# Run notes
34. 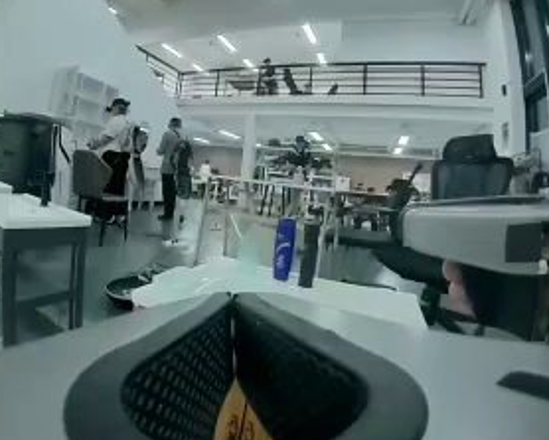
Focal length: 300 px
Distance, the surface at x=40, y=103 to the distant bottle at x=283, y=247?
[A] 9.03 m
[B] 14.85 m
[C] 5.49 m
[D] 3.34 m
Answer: D
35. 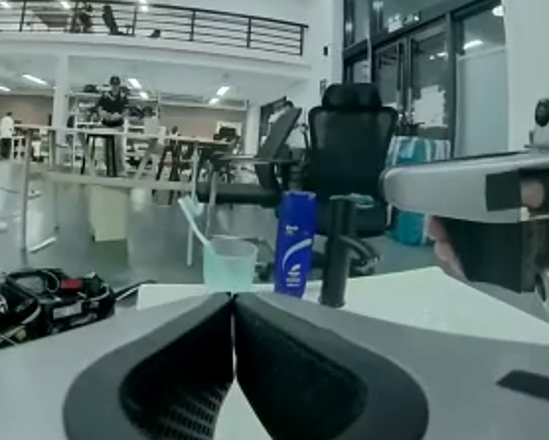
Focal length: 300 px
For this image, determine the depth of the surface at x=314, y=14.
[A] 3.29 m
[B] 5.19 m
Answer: B
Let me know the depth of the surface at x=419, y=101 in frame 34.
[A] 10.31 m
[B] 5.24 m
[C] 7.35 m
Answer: B
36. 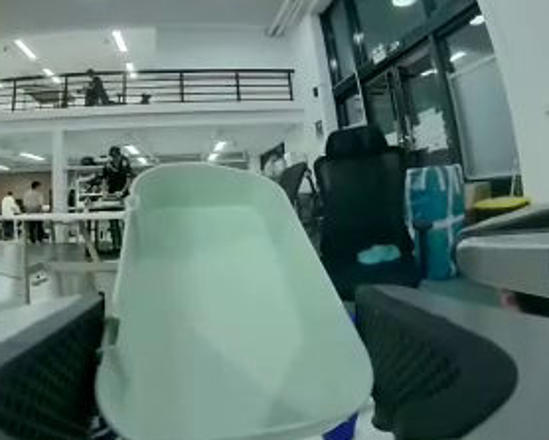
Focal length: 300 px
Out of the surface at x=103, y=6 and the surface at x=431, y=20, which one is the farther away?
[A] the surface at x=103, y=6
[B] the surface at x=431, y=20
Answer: A
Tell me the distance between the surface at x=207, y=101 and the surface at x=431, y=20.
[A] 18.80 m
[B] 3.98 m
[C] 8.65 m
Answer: B
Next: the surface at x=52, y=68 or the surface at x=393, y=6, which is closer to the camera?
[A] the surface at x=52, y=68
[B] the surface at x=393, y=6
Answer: B
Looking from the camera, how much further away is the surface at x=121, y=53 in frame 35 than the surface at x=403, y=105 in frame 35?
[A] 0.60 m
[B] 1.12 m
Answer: A
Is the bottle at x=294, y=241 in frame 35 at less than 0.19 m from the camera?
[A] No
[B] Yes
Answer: A
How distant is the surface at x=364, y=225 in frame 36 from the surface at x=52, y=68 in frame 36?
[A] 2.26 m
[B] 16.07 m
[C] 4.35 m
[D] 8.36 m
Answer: D
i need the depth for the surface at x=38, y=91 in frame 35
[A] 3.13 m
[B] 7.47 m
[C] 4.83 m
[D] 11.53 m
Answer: C
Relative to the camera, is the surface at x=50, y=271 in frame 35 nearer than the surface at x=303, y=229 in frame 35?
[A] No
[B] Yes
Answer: A
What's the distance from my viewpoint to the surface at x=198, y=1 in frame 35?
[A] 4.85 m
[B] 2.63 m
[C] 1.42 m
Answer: A
